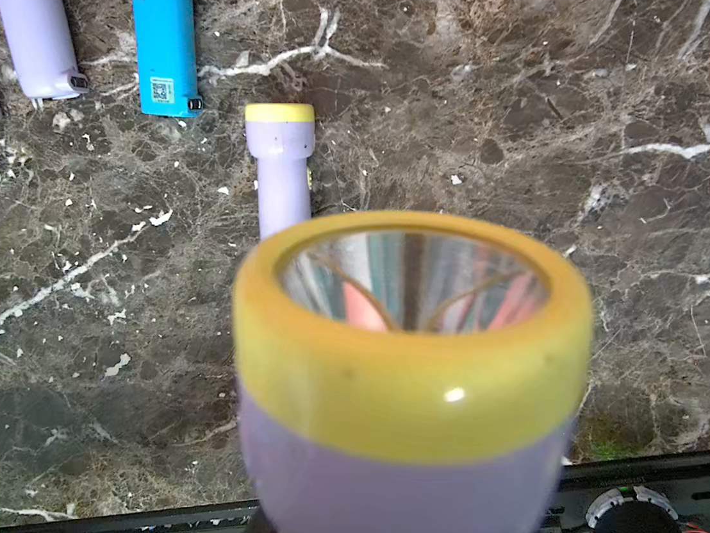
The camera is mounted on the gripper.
1. Could you check which is nearer to the camera, the surface at [9, 423] or the blue flashlight at [163, 7]? Reply in plain English.
In the depth comparison of the surface at [9, 423] and the blue flashlight at [163, 7], the closer one is the blue flashlight at [163, 7].
2. between the surface at [21, 485] and the surface at [389, 9] which is further from camera
Reply in plain English.
Of the pair the surface at [21, 485] and the surface at [389, 9], the one farther out is the surface at [21, 485].
3. Say the depth of the surface at [57, 59]. I need it in cm. Reply in plain English.
Seen from the camera, the surface at [57, 59] lies at a depth of 30.8 centimetres.
4. Is the surface at [22, 440] in front of the surface at [261, 45], as seen from the camera?
no
5. Can you estimate how far the surface at [389, 9] is from the blue flashlight at [163, 7]? I need it in cm. Reply in plain English.
The distance separating the blue flashlight at [163, 7] and the surface at [389, 9] is roughly 14.7 centimetres.
6. Tell me how far into the scene the surface at [400, 14] sits, measured from the camera. I need it in cm. Reply in plain English.
The distance from the camera to the surface at [400, 14] is 28.4 centimetres.
7. Work out how far the surface at [400, 14] is from the surface at [261, 45]. I need it in cm. Reply in plain English.
The Euclidean distance from the surface at [400, 14] to the surface at [261, 45] measures 10.1 centimetres.
